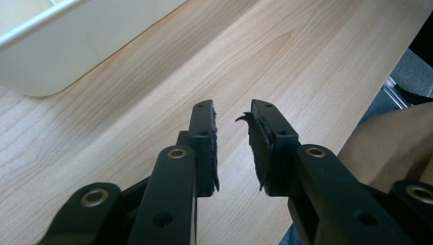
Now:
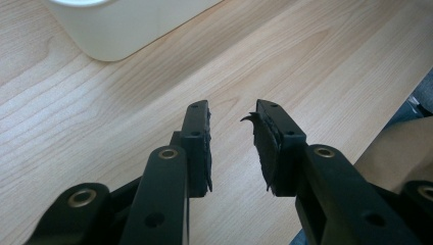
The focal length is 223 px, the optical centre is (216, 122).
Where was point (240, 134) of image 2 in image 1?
hidden
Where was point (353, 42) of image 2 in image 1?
[318, 42]
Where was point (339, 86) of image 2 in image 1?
[306, 91]
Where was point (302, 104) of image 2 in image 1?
hidden
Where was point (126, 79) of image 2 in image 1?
[67, 112]
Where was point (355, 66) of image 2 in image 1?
[322, 68]
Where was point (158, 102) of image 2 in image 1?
[107, 134]
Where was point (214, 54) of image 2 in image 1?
[168, 73]
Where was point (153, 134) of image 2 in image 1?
[104, 170]
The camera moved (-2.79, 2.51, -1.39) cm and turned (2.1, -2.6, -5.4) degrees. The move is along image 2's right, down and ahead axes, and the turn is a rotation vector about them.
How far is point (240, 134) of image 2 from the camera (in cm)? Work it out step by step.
In image 1: hidden, so can't triangulate
Depth ≈ 20.0 cm
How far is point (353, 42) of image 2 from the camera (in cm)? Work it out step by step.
In image 1: (318, 42)
Lens distortion: small
Without the rotation = (318, 42) rotated by (-2.1, 2.6, 5.4) degrees = (336, 60)
Parallax in y = 60 - 42 = 18 px
Pixels from centre = 60 - 122 = -62 px
Depth = (focal length * move down - pixels from centre * move ahead) / parallax = (223 * 2.51 - (-62) * (-1.39)) / 18 = (559.73 - 86.18) / 18 = 473.55 / 18 = 26.3 cm
